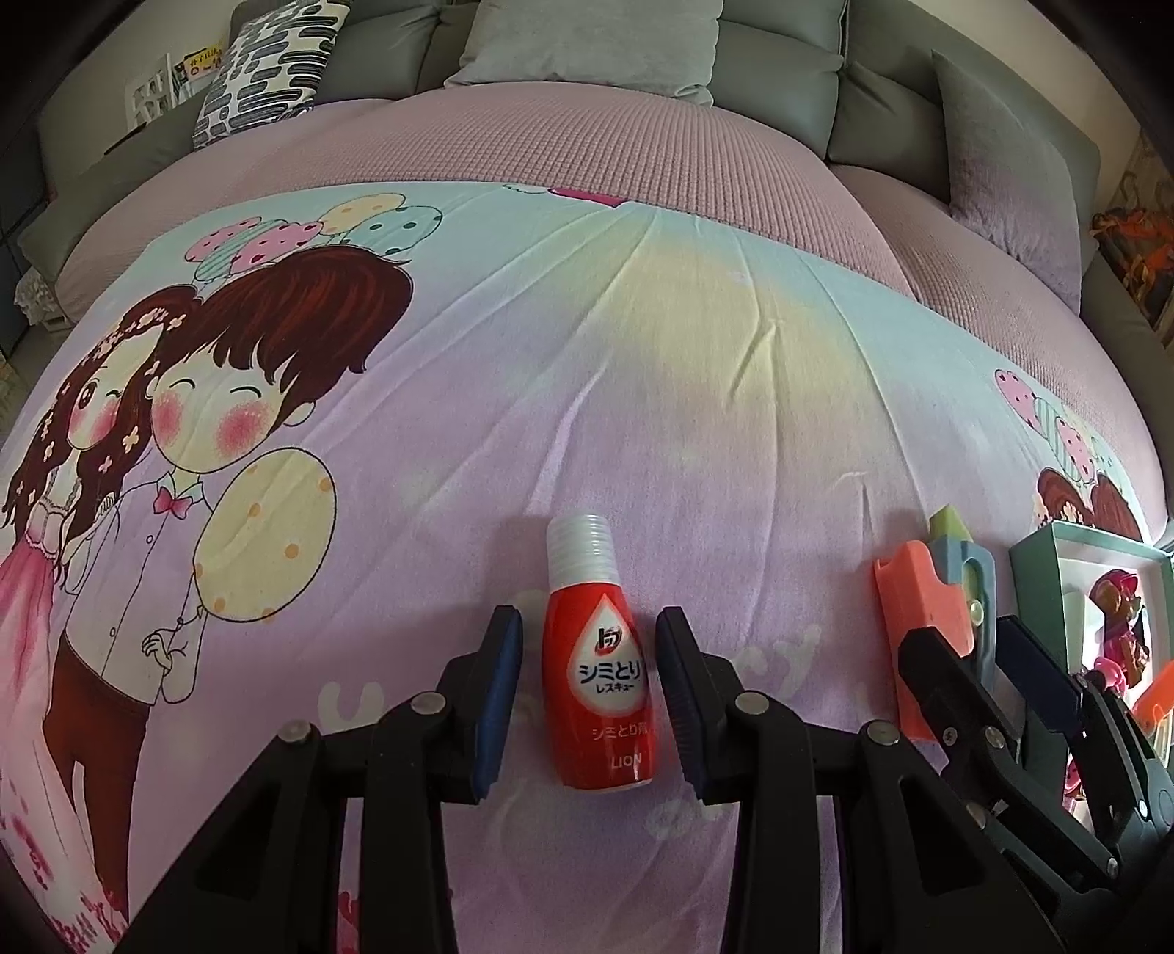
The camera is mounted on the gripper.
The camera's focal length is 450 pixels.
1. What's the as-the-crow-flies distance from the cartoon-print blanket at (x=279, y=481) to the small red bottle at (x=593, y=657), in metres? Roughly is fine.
Roughly 0.12 metres.
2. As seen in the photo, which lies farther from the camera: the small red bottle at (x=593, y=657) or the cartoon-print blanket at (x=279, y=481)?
The cartoon-print blanket.
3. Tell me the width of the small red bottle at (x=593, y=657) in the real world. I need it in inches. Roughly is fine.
Roughly 1 inch.
